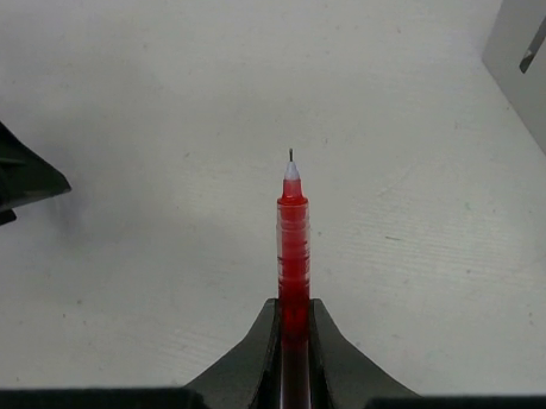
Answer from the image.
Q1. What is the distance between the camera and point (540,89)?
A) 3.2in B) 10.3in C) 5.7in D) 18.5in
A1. B

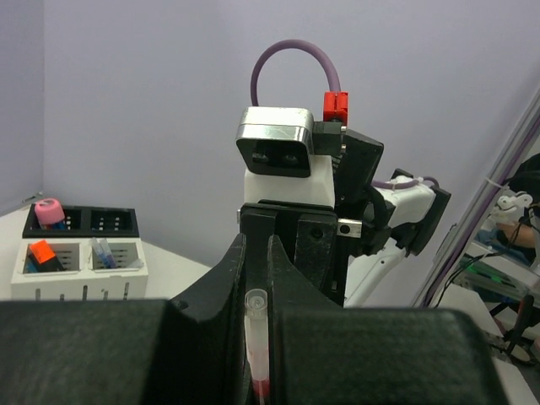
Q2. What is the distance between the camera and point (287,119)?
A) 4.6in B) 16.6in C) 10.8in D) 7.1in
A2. D

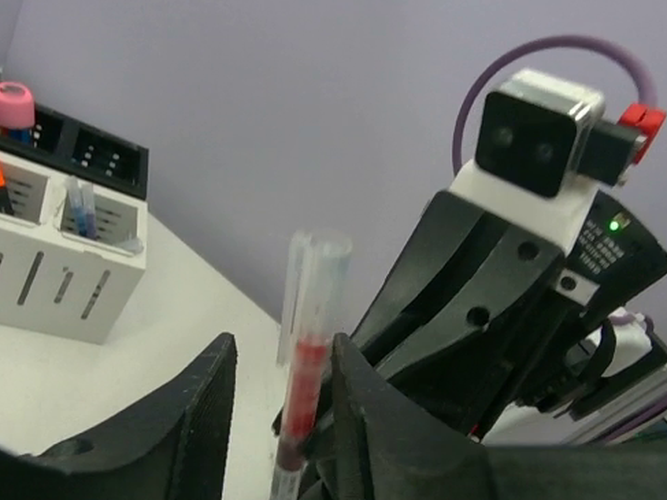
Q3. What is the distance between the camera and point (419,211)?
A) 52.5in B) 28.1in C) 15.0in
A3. B

